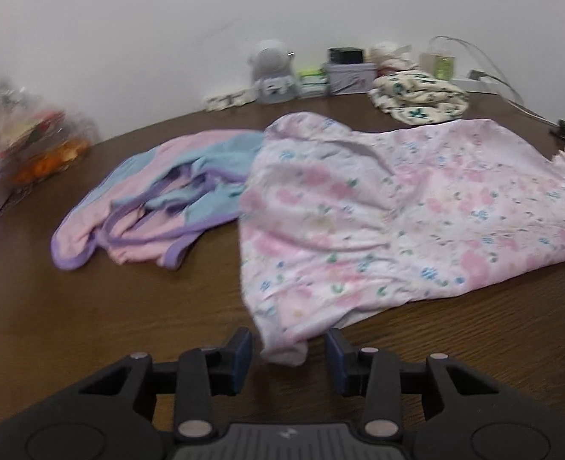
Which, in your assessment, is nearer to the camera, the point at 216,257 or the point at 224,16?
the point at 216,257

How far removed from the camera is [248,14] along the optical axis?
0.538 meters

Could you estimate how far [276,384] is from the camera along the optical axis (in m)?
0.157

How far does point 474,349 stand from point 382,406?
12.9cm

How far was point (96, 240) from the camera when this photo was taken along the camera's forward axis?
0.274 m

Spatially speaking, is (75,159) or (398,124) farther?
(75,159)

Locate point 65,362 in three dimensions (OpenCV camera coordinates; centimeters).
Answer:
(-16.3, 9.3, 17.8)

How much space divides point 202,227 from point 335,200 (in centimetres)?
12.1

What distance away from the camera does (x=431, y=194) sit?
25.1 cm

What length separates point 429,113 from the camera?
43.2 centimetres

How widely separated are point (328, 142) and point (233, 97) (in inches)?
14.29

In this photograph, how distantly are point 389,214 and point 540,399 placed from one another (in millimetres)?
169

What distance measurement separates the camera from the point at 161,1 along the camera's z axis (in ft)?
1.607

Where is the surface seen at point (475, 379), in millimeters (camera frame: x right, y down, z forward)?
(55, 41, 70)

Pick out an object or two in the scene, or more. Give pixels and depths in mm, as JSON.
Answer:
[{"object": "brown wooden table", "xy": [76, 315], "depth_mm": 215}, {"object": "folded cream flowered garment", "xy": [417, 96], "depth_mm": 438}, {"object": "pink floral garment", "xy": [375, 217], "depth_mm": 222}]

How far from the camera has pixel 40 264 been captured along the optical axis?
28.2 centimetres

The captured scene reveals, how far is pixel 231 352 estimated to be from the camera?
105 mm
